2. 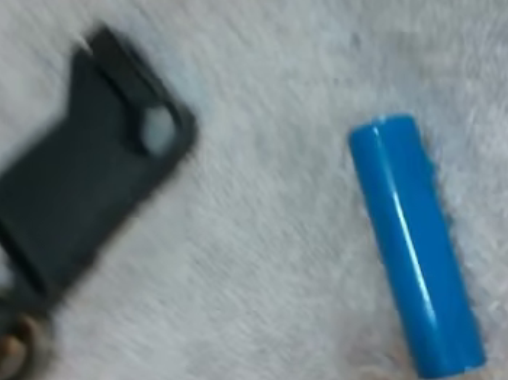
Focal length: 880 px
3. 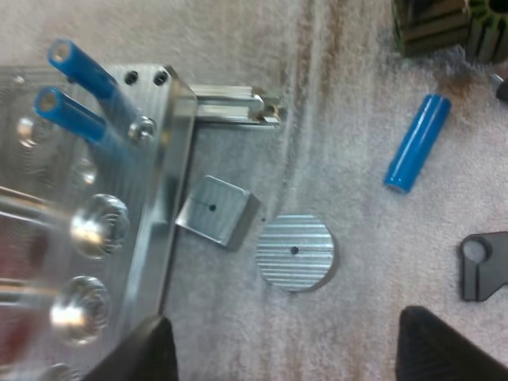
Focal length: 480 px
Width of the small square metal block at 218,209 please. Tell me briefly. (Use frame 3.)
About 1.8 inches.

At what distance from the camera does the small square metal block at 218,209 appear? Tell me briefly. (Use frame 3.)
12.5 inches or so.

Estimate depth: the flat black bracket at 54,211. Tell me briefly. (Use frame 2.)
The depth is 9.4 inches.

